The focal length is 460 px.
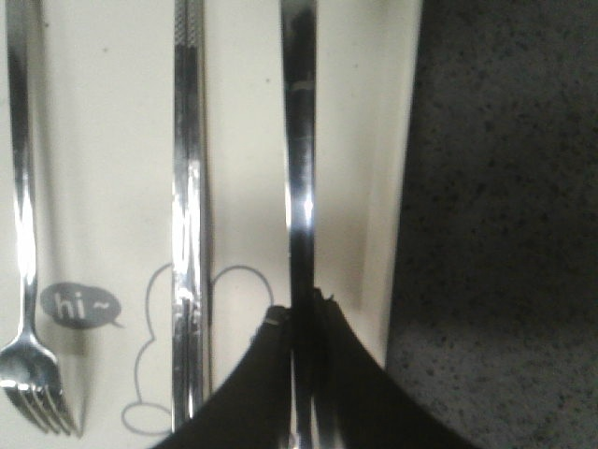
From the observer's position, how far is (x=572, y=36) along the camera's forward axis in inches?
5.40

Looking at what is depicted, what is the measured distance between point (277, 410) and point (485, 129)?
0.366 feet

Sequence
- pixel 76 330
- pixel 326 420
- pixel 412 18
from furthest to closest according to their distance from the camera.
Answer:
pixel 76 330
pixel 412 18
pixel 326 420

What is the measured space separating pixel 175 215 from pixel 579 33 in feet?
0.457

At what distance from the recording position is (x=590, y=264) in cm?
14.8

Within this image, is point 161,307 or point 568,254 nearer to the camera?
point 568,254

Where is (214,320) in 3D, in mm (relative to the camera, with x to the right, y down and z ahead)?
(-30, 39, 167)

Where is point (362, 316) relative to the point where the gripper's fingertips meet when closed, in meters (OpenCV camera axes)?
(0.020, 0.004, 0.042)

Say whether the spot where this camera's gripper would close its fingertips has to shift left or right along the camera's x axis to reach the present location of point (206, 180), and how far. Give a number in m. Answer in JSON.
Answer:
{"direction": "left", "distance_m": 0.034}

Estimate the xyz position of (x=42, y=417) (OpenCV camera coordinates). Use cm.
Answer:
(-9.6, 7.7, 17.6)

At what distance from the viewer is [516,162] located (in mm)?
145

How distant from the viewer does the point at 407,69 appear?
0.138m

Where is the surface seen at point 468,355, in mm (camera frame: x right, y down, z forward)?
(59, 48, 158)

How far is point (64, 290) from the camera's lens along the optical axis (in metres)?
0.172

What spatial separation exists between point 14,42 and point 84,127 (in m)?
0.036

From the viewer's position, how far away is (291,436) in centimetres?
6.3

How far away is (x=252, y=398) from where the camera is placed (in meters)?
0.074

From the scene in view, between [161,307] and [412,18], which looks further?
[161,307]

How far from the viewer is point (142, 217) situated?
0.163 m

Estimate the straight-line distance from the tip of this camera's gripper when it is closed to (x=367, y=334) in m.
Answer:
0.047

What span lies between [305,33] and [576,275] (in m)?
0.123

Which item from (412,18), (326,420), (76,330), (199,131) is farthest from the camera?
(76,330)

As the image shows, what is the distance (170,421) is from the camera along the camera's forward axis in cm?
17.7

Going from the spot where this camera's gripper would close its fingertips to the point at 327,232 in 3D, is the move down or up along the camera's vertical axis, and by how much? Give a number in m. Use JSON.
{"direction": "up", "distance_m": 0.026}

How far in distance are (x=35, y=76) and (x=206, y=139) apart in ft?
0.206

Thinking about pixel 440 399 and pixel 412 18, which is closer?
pixel 412 18
